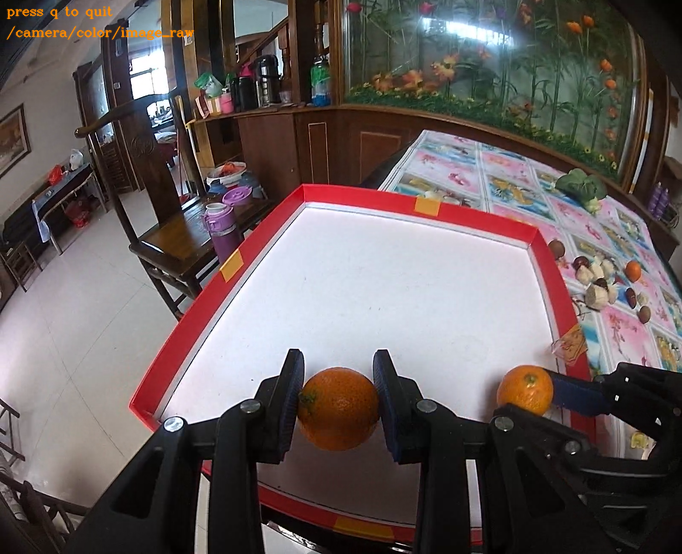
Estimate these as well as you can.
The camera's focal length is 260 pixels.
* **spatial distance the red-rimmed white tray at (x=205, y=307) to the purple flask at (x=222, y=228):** 34.6 cm
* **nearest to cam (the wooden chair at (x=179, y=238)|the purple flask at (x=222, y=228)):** the purple flask
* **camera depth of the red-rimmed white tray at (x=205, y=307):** 16.2 cm
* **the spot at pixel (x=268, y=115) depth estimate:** 119.7 cm
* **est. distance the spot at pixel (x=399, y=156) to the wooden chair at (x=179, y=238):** 69.6 cm
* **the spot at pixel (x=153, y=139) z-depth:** 65.7 cm
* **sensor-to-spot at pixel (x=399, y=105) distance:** 110.5 cm
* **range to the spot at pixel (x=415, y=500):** 9.3 cm
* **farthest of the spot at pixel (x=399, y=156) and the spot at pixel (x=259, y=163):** the spot at pixel (x=259, y=163)
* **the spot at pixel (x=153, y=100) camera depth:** 57.6 cm
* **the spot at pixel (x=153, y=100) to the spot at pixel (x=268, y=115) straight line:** 73.7 cm
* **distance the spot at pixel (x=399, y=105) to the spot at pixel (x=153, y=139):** 116.2 cm
